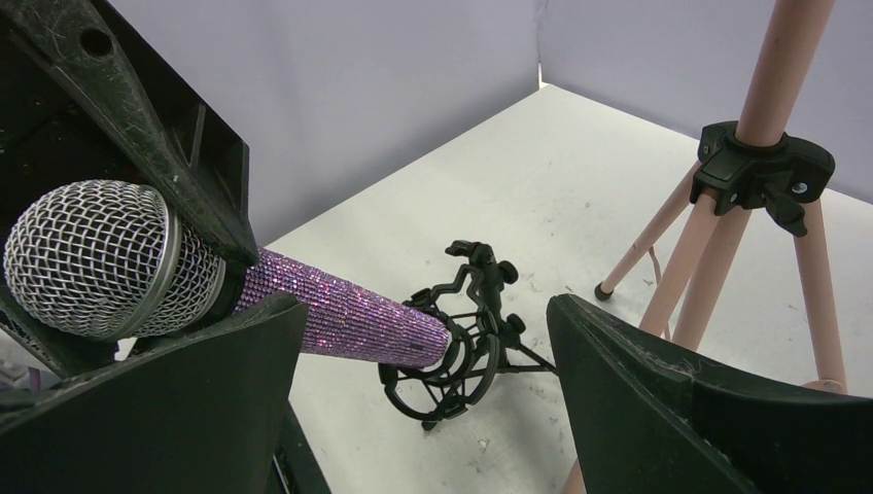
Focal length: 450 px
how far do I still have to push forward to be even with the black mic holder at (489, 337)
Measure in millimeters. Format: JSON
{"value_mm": 74}
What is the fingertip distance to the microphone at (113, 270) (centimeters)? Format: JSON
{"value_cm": 9.2}
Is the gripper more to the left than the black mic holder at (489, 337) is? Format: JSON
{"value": true}
